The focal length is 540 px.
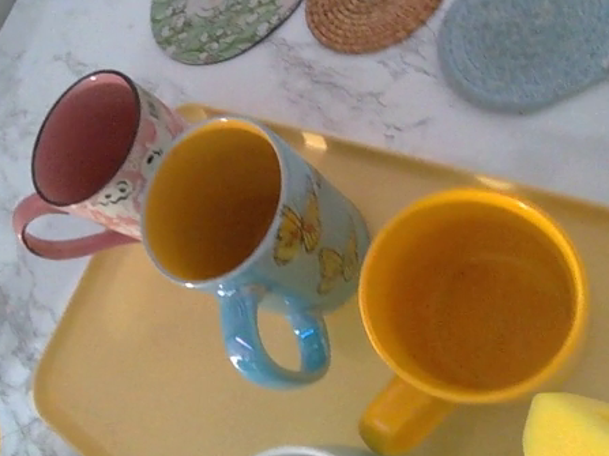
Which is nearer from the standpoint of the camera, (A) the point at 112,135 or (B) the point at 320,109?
(A) the point at 112,135

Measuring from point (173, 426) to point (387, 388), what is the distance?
18.8cm

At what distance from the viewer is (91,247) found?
14.05 inches

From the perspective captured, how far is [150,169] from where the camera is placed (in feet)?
0.962

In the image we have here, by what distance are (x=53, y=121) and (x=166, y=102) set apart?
144mm

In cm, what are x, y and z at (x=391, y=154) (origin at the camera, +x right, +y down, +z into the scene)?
(5.2, -4.5, 32.9)

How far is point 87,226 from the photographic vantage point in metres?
0.448

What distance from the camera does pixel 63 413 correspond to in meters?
0.393

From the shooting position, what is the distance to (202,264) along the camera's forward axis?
290 millimetres

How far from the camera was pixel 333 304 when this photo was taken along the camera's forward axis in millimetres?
312

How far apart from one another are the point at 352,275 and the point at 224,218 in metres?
0.084

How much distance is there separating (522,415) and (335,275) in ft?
0.367

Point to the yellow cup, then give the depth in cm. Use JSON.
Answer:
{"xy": [469, 296], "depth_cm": 29.2}

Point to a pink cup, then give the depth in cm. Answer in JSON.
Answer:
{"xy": [94, 146], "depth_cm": 33.4}

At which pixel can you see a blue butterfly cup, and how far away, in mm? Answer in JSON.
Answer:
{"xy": [244, 207], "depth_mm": 335}

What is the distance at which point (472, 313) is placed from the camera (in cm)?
28.9

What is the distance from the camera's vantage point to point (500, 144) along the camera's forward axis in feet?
1.047

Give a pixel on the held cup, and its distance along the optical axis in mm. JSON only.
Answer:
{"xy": [319, 241], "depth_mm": 262}

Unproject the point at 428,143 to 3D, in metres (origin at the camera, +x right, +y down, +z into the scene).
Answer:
(0.076, -0.053, 0.339)

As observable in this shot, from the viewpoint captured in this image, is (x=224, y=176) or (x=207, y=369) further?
(x=207, y=369)
